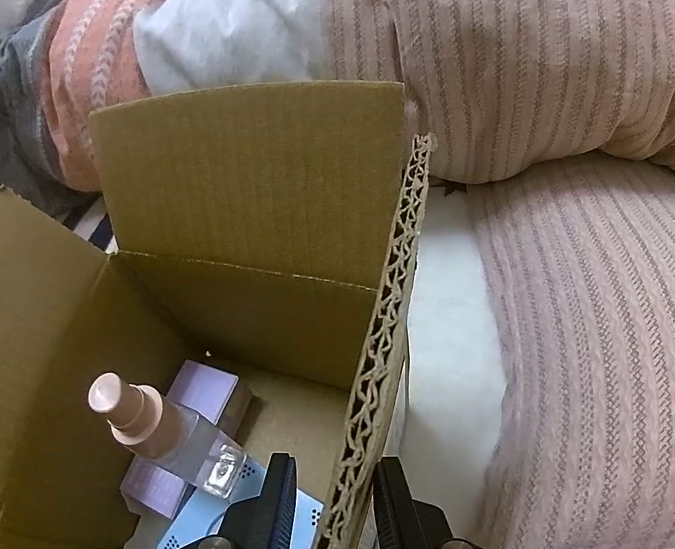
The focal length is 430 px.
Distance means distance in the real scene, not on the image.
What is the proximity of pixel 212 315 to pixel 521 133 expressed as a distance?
0.21 m

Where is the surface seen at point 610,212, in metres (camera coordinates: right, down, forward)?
(0.159, -0.044, 0.214)

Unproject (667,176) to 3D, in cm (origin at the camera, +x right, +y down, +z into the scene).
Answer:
(23.9, -8.6, 24.0)

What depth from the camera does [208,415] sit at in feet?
0.69

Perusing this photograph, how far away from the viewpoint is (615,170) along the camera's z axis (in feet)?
0.82

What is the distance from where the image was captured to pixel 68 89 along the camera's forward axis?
289mm

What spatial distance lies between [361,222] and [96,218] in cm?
36.7

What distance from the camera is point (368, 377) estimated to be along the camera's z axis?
102 mm

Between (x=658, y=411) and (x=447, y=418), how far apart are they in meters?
0.12

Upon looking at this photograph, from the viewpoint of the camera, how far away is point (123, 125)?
0.14 metres

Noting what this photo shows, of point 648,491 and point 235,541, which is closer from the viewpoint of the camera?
point 235,541

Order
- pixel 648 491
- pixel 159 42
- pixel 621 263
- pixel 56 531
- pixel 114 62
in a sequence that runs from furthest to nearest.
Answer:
1. pixel 114 62
2. pixel 159 42
3. pixel 621 263
4. pixel 56 531
5. pixel 648 491

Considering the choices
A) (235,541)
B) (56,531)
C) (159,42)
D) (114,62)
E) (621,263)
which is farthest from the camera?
(114,62)

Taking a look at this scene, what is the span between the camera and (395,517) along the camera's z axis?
0.264ft

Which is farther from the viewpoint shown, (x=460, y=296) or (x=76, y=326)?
(x=460, y=296)

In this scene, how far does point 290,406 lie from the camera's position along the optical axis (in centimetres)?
23.2

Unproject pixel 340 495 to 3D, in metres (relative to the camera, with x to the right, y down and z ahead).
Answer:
(0.001, 0.049, 0.086)

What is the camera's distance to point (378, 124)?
12.0 cm

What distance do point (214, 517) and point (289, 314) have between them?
0.346ft

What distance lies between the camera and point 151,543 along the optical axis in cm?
18.5

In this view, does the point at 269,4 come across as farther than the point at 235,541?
Yes

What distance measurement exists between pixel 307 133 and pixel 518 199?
0.20m

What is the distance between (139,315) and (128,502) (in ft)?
0.34
